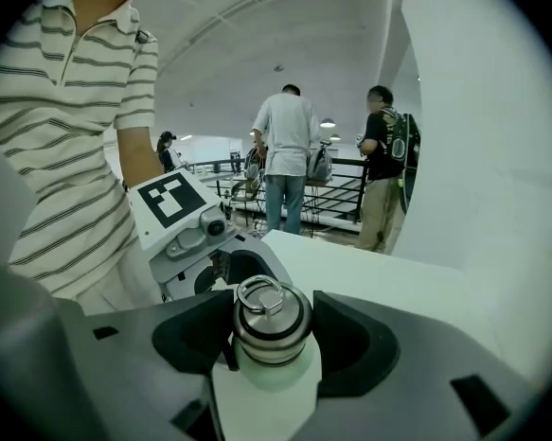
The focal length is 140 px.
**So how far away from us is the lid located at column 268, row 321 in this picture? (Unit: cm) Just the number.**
7.1

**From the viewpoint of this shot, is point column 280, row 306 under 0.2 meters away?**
yes

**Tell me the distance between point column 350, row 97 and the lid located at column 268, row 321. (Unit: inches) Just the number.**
193.7

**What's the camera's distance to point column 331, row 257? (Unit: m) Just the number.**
0.326

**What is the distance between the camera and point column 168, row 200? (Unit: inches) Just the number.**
4.3

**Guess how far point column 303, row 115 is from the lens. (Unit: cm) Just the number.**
105.8

